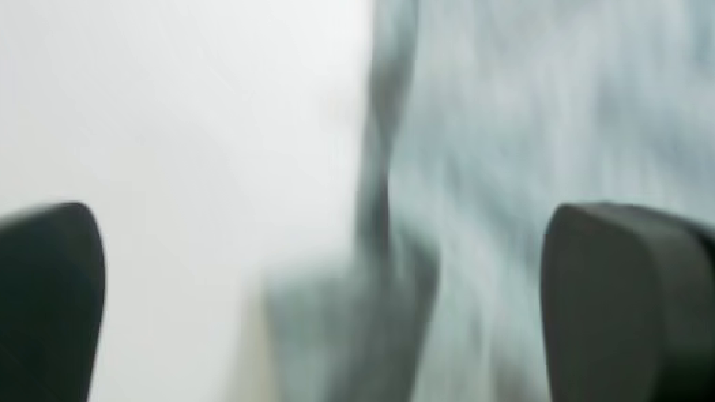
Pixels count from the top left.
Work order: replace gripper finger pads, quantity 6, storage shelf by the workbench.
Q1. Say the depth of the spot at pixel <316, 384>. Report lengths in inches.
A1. 9.8 in.

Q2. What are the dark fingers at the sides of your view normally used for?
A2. Gripping and holding objects

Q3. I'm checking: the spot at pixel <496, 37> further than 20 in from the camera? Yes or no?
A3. No.

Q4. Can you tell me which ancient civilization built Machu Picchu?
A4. Machu Picchu was built by the Inca civilization.

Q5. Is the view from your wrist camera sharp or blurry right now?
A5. It is very blurry, with the background streaked and out of focus.

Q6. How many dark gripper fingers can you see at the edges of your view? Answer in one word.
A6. Two

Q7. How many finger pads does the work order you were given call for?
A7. The work order calls for 6 finger pads.

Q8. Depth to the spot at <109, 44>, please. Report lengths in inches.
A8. 11.3 in.

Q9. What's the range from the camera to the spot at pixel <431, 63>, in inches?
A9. 10.6 in.

